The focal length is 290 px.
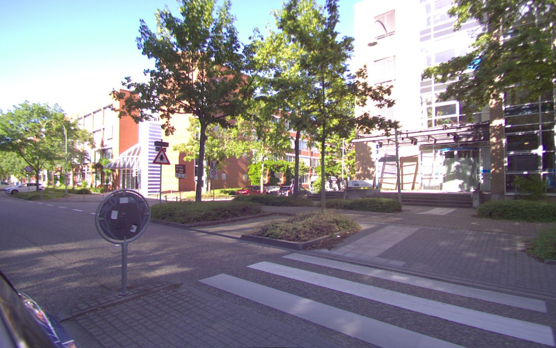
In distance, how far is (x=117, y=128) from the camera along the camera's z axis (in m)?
43.5

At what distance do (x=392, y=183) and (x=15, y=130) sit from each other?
1638 inches

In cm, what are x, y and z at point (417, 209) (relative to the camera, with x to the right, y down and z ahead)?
(703, 173, 1414)

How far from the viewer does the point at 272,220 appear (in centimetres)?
1147

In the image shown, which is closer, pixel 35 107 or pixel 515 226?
pixel 515 226

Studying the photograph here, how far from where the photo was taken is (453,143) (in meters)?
19.5

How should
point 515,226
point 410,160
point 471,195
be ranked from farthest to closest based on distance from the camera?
point 410,160
point 471,195
point 515,226

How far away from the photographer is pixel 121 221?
12.1 meters

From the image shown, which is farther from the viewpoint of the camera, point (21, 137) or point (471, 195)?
point (21, 137)

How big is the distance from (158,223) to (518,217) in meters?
12.5

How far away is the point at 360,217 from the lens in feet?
37.5

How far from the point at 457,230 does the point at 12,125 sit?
44.7m

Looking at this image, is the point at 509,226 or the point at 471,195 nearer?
the point at 509,226

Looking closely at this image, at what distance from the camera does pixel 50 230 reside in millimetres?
9324

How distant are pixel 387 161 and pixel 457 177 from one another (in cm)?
568

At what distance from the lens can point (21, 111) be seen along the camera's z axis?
110 feet

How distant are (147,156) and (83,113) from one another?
97.1 feet

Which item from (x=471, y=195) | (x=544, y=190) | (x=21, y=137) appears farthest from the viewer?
(x=21, y=137)

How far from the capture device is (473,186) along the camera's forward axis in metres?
18.1

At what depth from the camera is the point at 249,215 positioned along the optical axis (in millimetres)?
12292

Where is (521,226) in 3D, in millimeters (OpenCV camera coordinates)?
(7297, 1521, 8502)

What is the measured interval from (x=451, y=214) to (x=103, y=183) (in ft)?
163

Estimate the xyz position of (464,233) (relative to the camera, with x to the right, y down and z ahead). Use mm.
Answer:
(5142, 1585, 7785)
